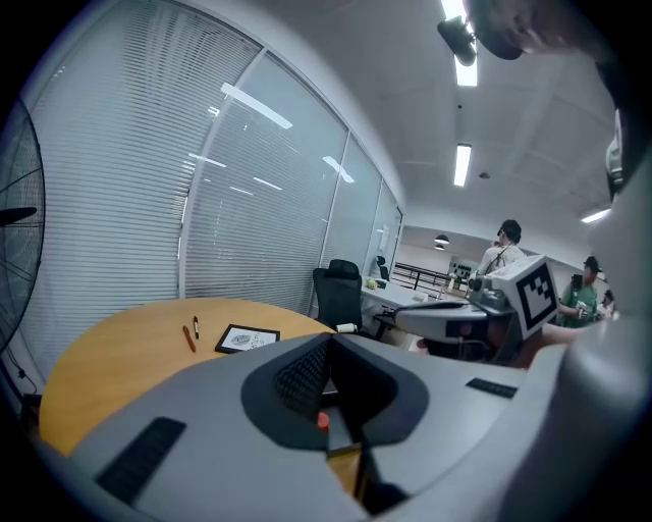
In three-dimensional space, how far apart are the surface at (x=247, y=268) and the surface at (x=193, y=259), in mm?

The vector from the surface at (x=247, y=268) to the surface at (x=193, y=259) has a length of 330 mm.

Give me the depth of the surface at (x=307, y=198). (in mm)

The surface at (x=307, y=198) appears at a camera distance of 1175 mm.

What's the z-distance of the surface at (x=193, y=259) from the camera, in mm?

In this image, the depth of the surface at (x=193, y=259) is roughly 649 mm.

